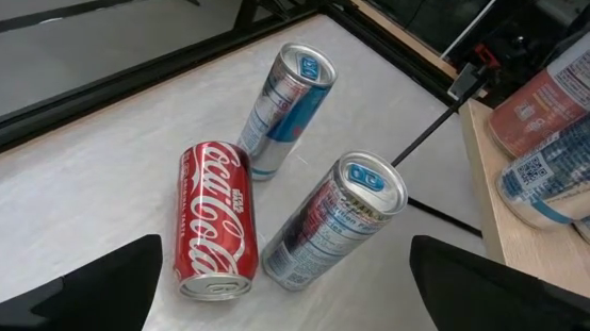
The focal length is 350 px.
the slim can @ column 543, row 180 vs the red Coca-Cola can @ column 217, row 252 nearest fingers = the red Coca-Cola can
